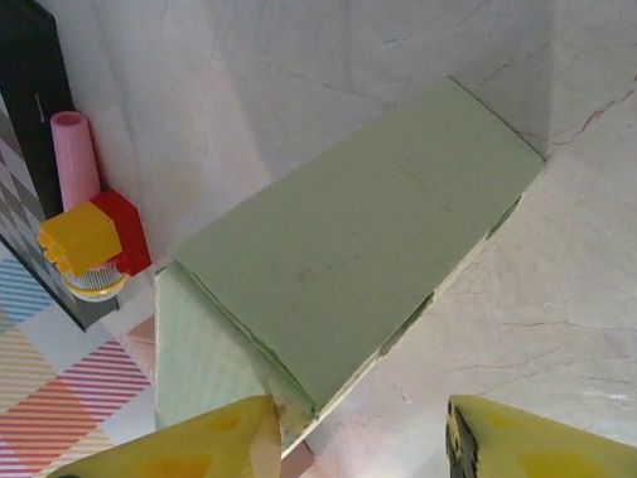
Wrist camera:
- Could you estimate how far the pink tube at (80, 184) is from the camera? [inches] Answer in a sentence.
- The z-distance from the camera to the pink tube at (80, 184) is 14.0 in.
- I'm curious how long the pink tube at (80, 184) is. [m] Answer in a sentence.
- At full length, the pink tube at (80, 184) measures close to 0.067 m.
